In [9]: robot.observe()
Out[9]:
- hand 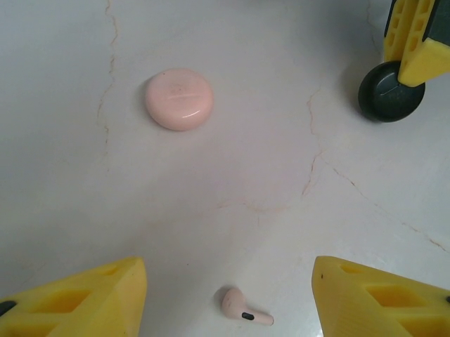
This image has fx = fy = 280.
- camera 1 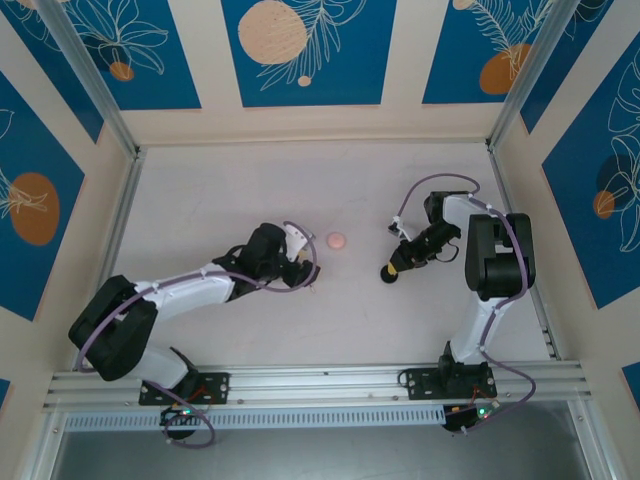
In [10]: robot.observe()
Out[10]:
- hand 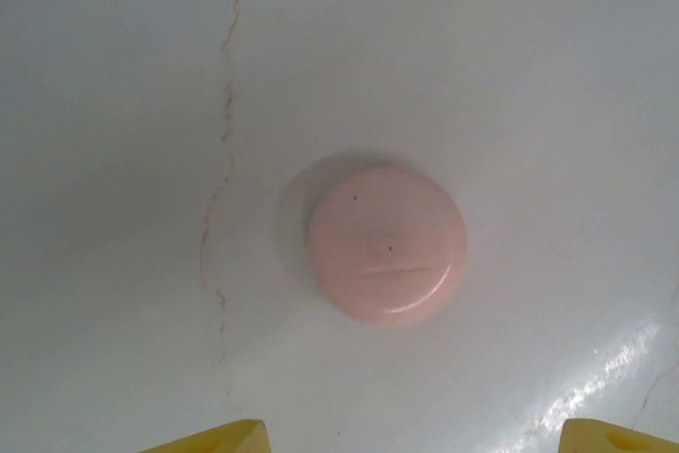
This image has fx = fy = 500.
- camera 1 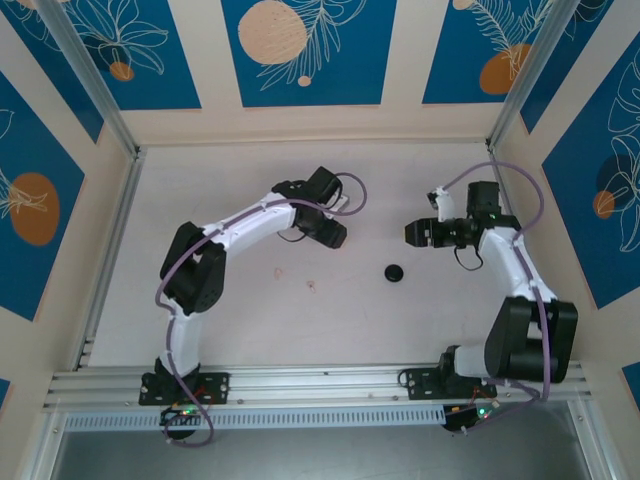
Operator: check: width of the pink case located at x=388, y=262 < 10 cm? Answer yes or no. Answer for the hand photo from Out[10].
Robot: yes
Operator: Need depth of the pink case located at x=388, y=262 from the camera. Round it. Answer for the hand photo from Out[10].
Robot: 15 cm
